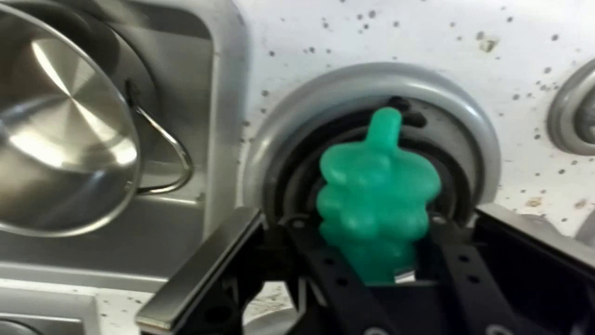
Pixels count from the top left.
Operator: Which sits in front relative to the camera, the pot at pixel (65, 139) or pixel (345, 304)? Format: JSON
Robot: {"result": "pixel (345, 304)"}
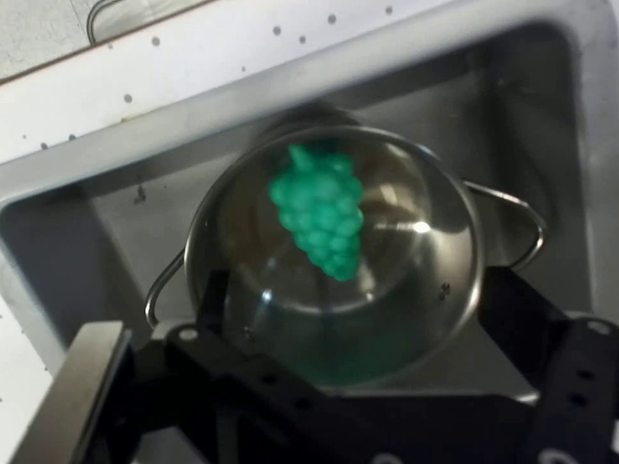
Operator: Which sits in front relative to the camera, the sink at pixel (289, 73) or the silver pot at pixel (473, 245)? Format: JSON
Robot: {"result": "sink"}
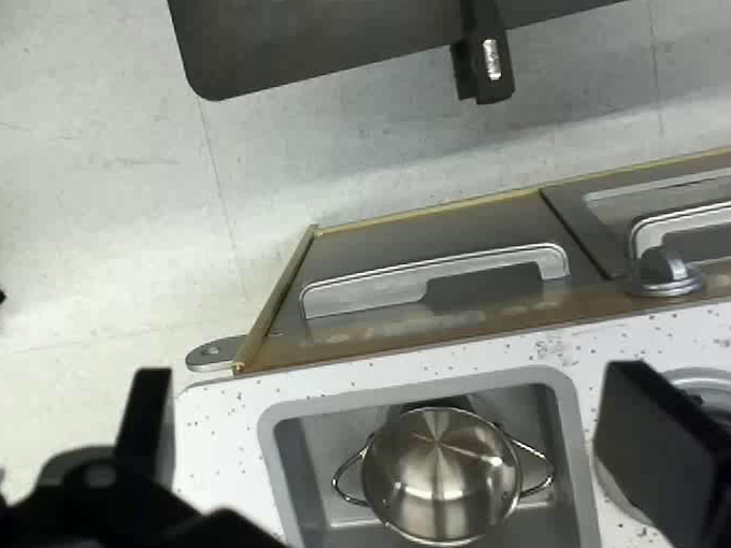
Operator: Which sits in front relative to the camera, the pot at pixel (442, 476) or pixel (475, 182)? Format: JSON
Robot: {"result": "pot at pixel (442, 476)"}
